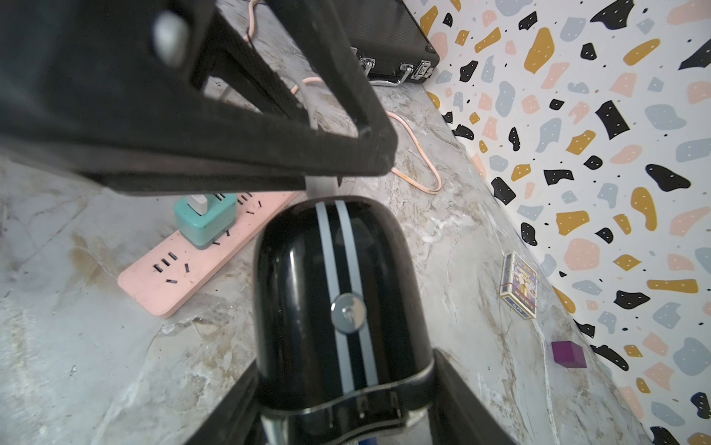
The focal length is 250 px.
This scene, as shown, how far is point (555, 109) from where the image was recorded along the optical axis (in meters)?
0.44

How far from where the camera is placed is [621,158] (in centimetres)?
39.5

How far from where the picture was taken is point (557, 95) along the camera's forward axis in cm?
43.2

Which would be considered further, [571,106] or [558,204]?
[558,204]

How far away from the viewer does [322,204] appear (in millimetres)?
80

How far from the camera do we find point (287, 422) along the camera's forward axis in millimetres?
66

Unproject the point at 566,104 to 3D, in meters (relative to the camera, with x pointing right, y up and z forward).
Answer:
(0.372, 0.186, 0.426)

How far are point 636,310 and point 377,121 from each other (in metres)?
0.62

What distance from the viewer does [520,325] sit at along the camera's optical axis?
39.6 cm

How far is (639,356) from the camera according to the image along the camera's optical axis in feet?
1.44

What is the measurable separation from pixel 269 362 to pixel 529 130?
1.897ft

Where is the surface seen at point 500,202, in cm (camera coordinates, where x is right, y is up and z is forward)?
(33.0, 3.8, 54.5)

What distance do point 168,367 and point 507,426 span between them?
0.38 m

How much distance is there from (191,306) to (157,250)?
0.05 m

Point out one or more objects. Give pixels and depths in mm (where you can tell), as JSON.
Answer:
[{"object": "pink power strip", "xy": [201, 253], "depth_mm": 216}, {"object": "grey plug", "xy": [321, 185]}, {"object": "teal adapter", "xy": [204, 220], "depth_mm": 188}, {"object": "black electric shaver", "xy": [338, 284], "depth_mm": 71}]

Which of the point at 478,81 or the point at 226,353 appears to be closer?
the point at 226,353

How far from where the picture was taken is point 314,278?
72 mm

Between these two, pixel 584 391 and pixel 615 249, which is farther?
pixel 615 249
